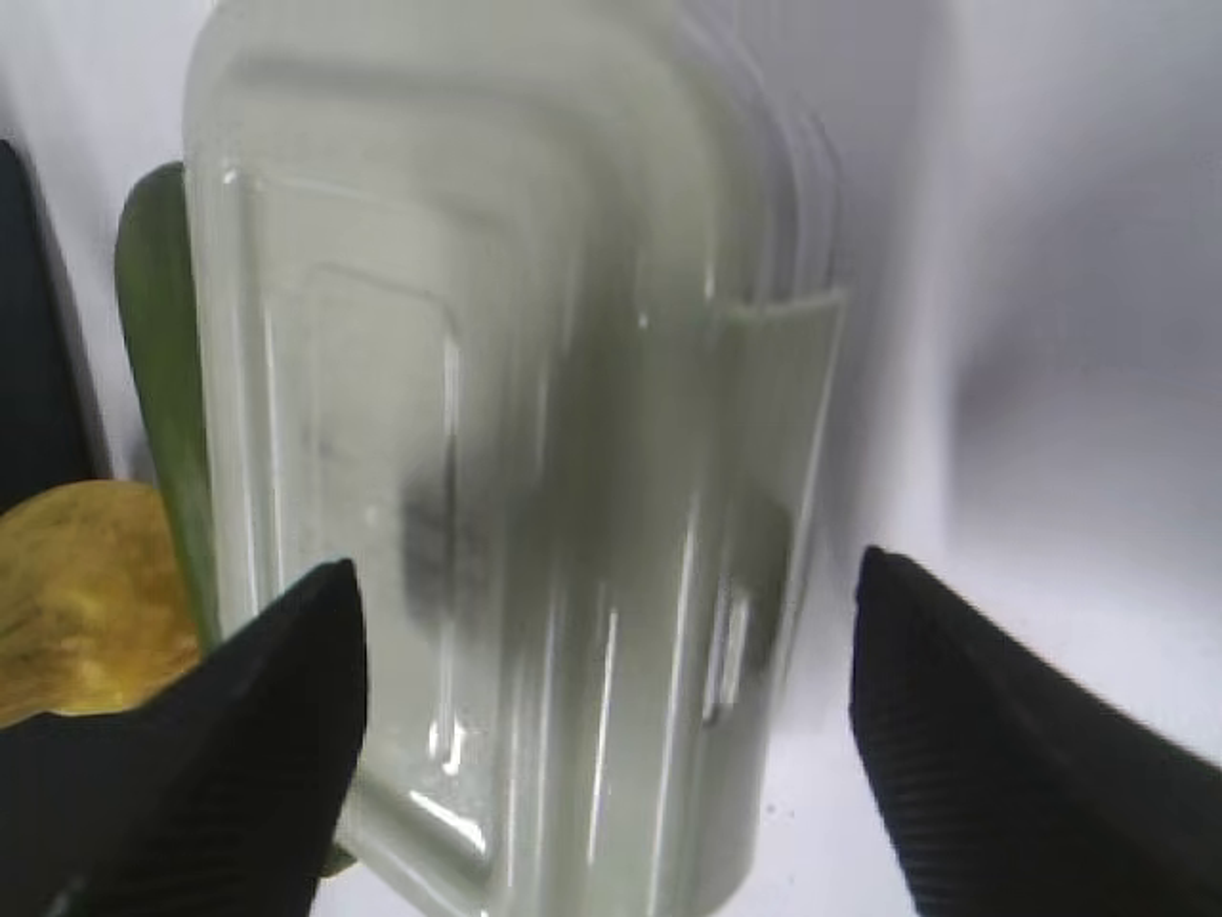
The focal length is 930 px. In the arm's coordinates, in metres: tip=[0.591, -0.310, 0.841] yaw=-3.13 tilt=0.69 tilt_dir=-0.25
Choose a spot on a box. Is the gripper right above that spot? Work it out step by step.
Box: at (516, 383)
Spot straight below the gripper: (606, 620)
Offset right in the image ≈ -0.005 m
Offset up in the image ≈ 0.032 m
Image right, in the arm's axes = (cos(yaw), sin(yaw)) = (cos(-3.13), sin(-3.13)) = (-1.000, -0.012)
Image up, in the arm's axes = (-sin(yaw), cos(yaw)) = (0.012, -1.000)
Move = offset right · image right + offset up · image up = -0.005 · (-1.000, -0.012) + 0.032 · (0.012, -1.000) = (0.005, -0.032) m
Target = tip + move = (0.591, -0.310) + (0.005, -0.032) = (0.596, -0.342) m
Length of the move = √(0.005² + (-0.032)²) = 0.032 m
Lined up (within 0.02 m)? 0.032 ≥ 0.02, so no
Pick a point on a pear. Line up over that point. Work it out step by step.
Pear: at (77, 593)
Spot straight below the gripper: (606, 620)
Offset right in the image ≈ -0.180 m
Offset up in the image ≈ -0.051 m, after correcting for the viewing angle (in raw pixels, the point is above the landing spot)
Image right, in the arm's axes = (cos(yaw), sin(yaw)) = (cos(-3.13), sin(-3.13)) = (-1.000, -0.012)
Image up, in the arm's axes = (-sin(yaw), cos(yaw)) = (0.012, -1.000)
Move = offset right · image right + offset up · image up = -0.180 · (-1.000, -0.012) + (-0.051) · (0.012, -1.000) = (0.179, 0.053) m
Target = tip + move = (0.591, -0.310) + (0.179, 0.053) = (0.770, -0.257) m
Length of the move = √(0.179² + 0.053²) = 0.187 m
Already lined up (within 0.02 m)? 0.187 ≥ 0.02, so no
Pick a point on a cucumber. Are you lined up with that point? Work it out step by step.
Cucumber: at (157, 363)
Spot straight below the gripper: (606, 620)
Offset right in the image ≈ -0.136 m
Offset up in the image ≈ 0.015 m
Image right, in the arm's axes = (cos(yaw), sin(yaw)) = (cos(-3.13), sin(-3.13)) = (-1.000, -0.012)
Image up, in the arm's axes = (-sin(yaw), cos(yaw)) = (0.012, -1.000)
Move = offset right · image right + offset up · image up = -0.136 · (-1.000, -0.012) + 0.015 · (0.012, -1.000) = (0.136, -0.013) m
Target = tip + move = (0.591, -0.310) + (0.136, -0.013) = (0.727, -0.323) m
Length of the move = √(0.136² + (-0.013)²) = 0.137 m
Lined up (within 0.02 m)? 0.137 ≥ 0.02, so no
